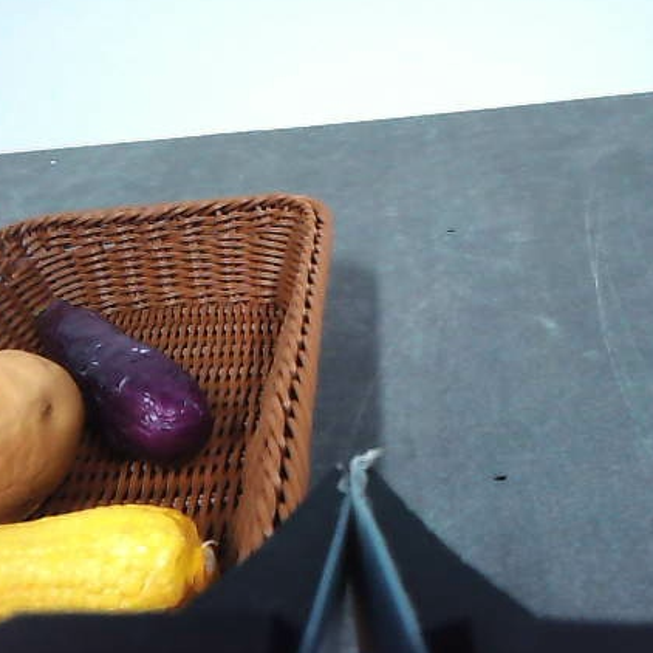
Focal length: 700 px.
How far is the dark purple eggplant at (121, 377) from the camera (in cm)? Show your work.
Physical span ≈ 3.5 cm
Endpoints: (90, 410), (152, 347)
Span in the image = sqrt((152 - 90)^2 + (410 - 347)^2) = 88 px
Depth = focal length * physical span / span in the image = 700 * 3.5 / 88 = 27.8 cm
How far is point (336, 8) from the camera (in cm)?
65.5
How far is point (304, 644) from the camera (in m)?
0.076
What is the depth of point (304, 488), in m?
0.215
